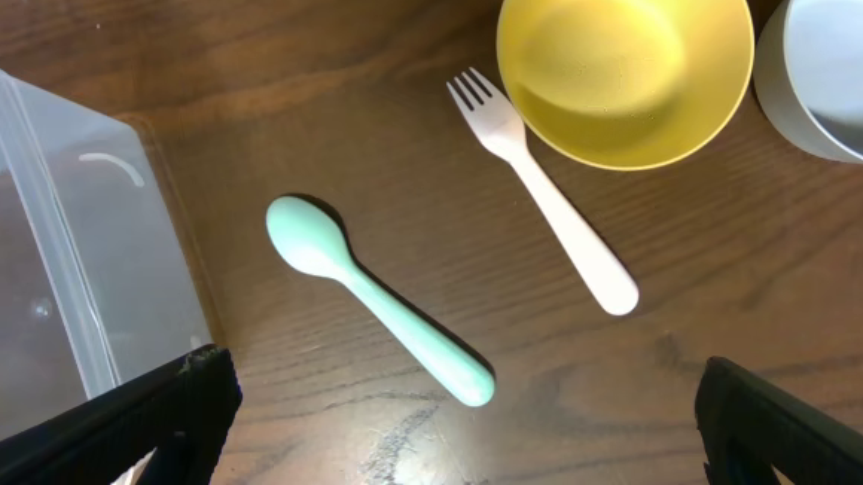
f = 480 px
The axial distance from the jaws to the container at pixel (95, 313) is 7.2 cm.
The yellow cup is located 23.6 cm from the end effector's fingertips.
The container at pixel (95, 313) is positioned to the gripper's left.
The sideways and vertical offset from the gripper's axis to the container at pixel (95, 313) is 13.4 cm to the left and 3.5 cm down.
